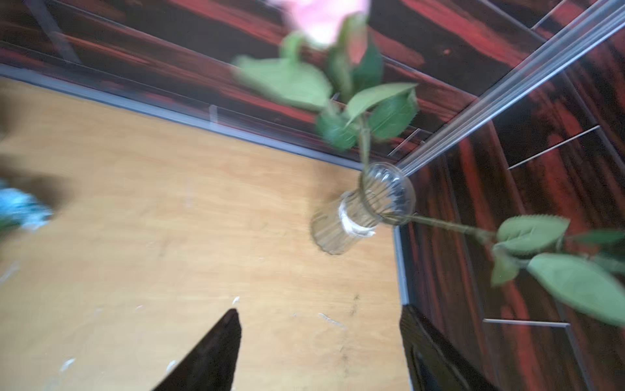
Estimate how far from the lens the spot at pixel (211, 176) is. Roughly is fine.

45 cm.

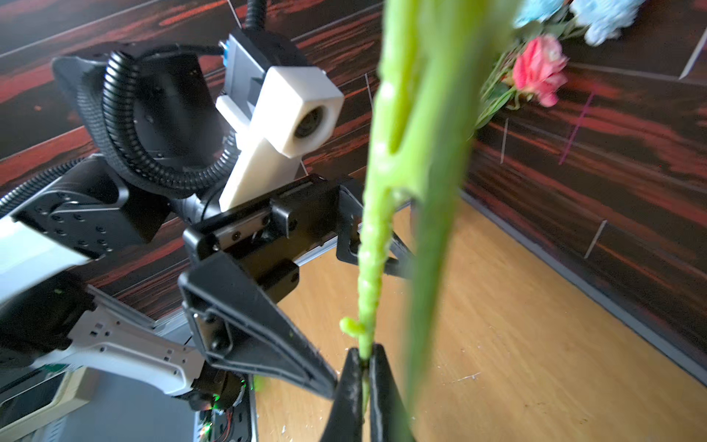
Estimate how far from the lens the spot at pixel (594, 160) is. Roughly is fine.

41 cm.

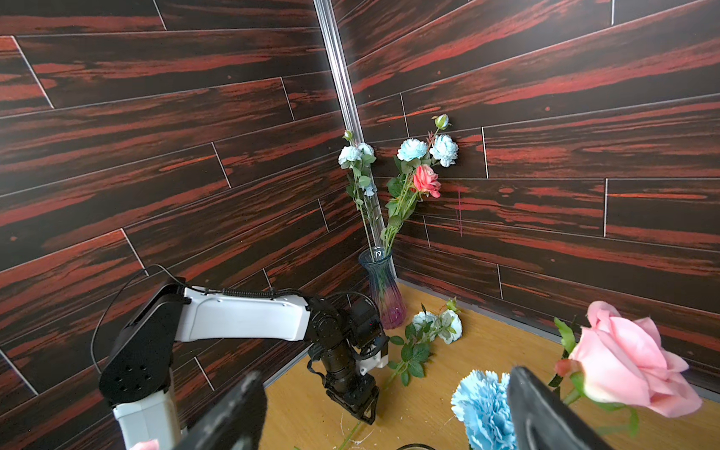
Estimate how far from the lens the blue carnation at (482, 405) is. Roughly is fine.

21 cm.

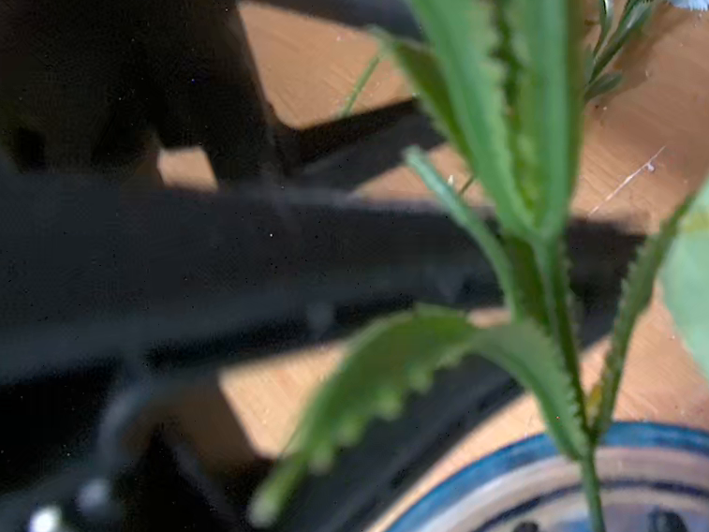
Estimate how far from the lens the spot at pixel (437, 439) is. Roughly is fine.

10 cm.

